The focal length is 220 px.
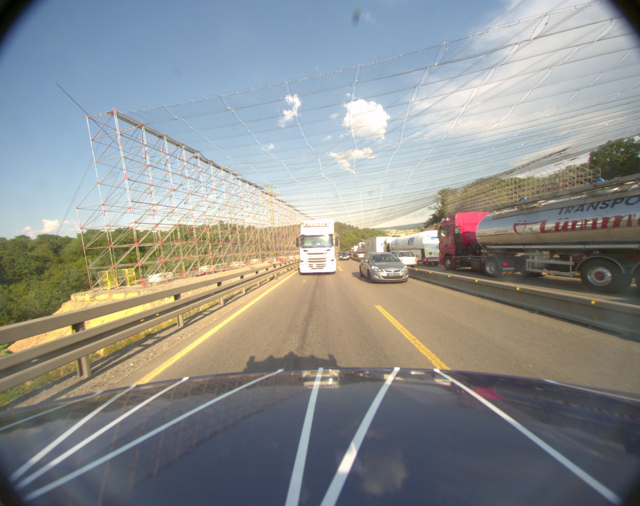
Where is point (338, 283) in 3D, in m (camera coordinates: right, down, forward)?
(0.89, 1.45, 11.79)

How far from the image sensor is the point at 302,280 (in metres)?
13.6

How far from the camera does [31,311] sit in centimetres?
3988

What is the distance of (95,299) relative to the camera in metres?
20.4

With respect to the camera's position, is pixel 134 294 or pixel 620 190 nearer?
pixel 620 190

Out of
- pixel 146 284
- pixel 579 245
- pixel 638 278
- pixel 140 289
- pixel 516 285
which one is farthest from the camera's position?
pixel 146 284

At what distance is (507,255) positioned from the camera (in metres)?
11.3

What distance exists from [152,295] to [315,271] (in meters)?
14.7

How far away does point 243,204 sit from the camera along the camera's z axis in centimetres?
4062

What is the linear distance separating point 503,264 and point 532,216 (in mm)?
2393

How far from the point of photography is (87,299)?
20702mm

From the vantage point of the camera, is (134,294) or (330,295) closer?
(330,295)

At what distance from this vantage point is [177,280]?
2537cm

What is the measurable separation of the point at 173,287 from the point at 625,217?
25.8 meters

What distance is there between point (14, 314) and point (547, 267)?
6266 centimetres

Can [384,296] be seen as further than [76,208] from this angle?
No

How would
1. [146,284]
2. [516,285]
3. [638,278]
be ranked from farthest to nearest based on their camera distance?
[146,284], [516,285], [638,278]

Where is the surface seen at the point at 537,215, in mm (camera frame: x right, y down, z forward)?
(9024, -1662, 9381)

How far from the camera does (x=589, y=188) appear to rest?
775 cm

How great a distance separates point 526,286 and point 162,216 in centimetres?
3833

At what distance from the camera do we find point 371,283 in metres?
11.4

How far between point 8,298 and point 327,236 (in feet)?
222

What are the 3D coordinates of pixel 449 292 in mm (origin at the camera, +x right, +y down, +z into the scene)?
(4746, 1379, 8348)
